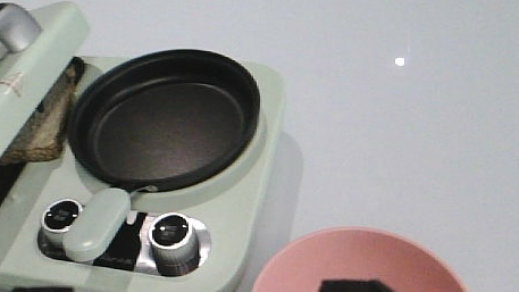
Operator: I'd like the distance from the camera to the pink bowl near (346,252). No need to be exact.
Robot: It's roughly 39 cm from the lens.
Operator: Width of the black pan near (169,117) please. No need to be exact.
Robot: 16 cm, roughly.
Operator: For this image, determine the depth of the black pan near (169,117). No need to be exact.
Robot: 50 cm.
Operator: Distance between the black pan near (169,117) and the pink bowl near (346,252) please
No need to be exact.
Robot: Roughly 20 cm in a straight line.
